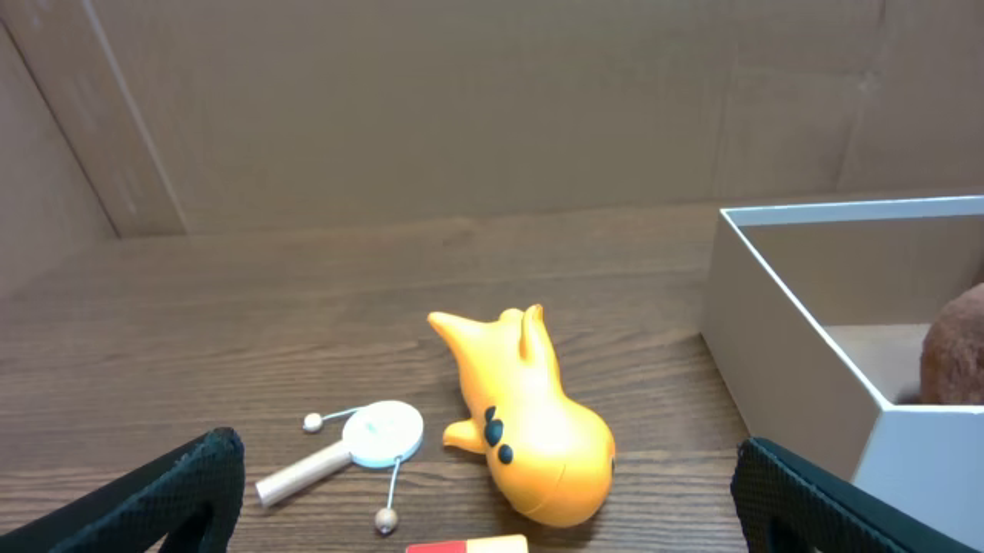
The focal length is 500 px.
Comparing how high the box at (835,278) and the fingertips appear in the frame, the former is higher.
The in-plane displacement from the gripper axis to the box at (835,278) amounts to 0.243 meters right and 0.083 meters down.
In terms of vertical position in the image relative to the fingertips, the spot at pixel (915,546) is further down.
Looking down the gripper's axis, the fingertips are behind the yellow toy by 0.108 meters.
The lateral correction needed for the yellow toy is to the right.
